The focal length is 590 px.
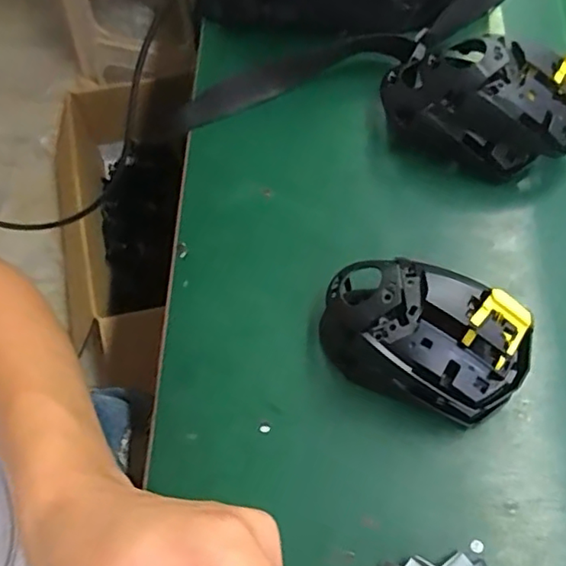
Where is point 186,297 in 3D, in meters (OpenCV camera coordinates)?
(-0.063, 0.012, 0.394)

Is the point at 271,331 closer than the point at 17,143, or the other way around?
the point at 271,331

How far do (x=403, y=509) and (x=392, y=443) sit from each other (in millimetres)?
38

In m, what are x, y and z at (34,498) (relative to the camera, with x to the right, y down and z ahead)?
(-0.093, 0.082, 0.222)

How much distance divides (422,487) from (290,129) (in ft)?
0.926

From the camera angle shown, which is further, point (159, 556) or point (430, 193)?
point (430, 193)

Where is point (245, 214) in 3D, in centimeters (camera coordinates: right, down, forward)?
(-2.5, -4.6, 42.4)

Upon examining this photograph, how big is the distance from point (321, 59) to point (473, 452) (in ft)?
1.110

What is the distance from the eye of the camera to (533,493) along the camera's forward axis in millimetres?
315

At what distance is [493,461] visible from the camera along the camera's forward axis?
1.060ft

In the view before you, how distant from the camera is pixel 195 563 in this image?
0.580ft

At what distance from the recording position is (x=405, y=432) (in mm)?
337

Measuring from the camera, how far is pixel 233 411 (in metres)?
0.352

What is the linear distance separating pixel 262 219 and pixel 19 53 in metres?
1.293

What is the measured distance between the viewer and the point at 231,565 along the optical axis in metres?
0.175

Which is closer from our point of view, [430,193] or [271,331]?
[271,331]

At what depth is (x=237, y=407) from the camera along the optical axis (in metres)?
0.353

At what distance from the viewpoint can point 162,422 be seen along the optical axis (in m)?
0.352

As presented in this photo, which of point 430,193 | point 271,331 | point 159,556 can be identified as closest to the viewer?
point 159,556

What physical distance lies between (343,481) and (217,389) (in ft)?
0.312

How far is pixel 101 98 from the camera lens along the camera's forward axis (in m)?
1.180

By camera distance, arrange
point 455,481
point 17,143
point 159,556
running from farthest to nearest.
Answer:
point 17,143, point 455,481, point 159,556

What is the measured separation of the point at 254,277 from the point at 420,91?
169 millimetres
